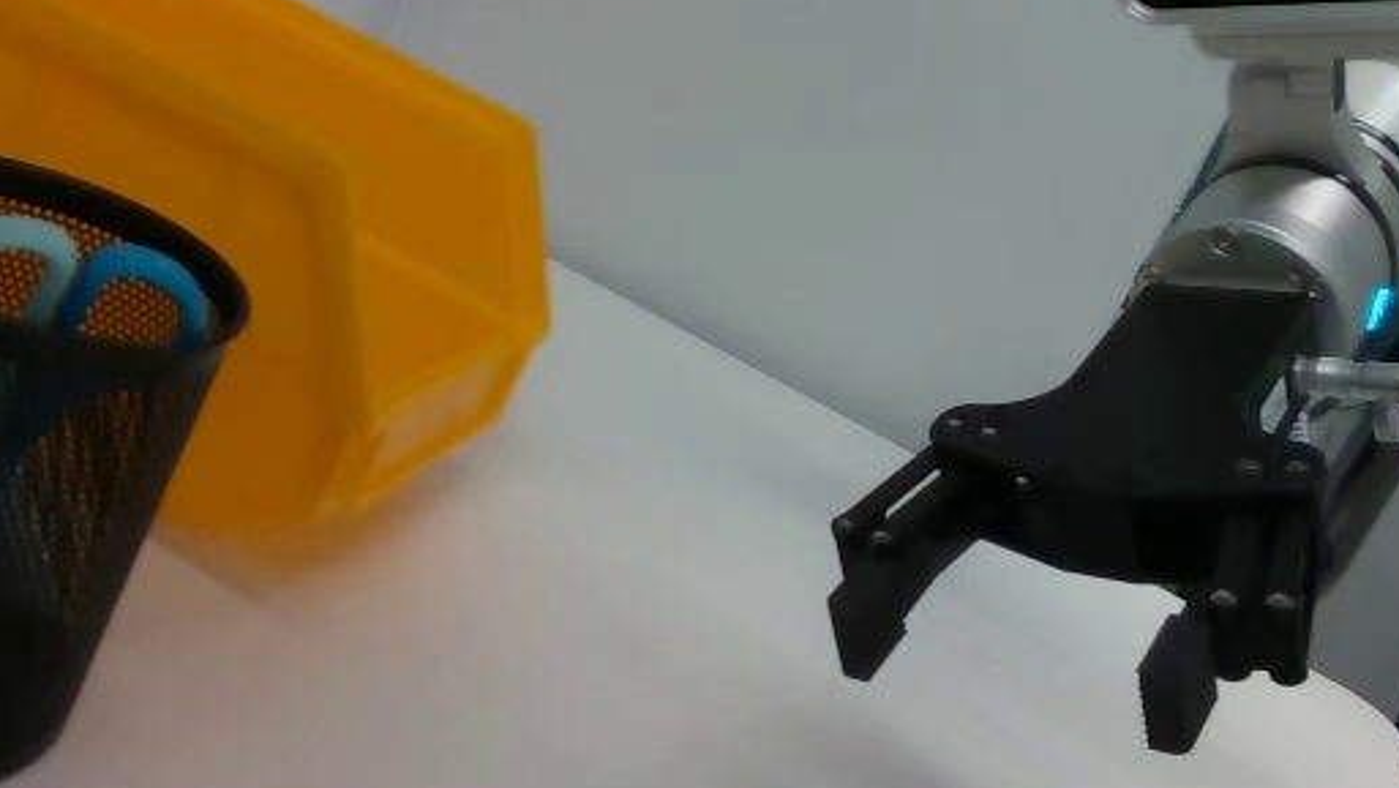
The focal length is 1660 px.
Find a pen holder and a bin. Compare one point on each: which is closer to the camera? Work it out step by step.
Pen holder: at (4, 576), depth ~ 32.4 cm
Bin: at (306, 274), depth ~ 42.9 cm
Comparison: 32.4 < 42.9
Answer: pen holder
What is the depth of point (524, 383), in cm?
68.5
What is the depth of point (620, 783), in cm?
44.2
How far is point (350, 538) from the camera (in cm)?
50.0
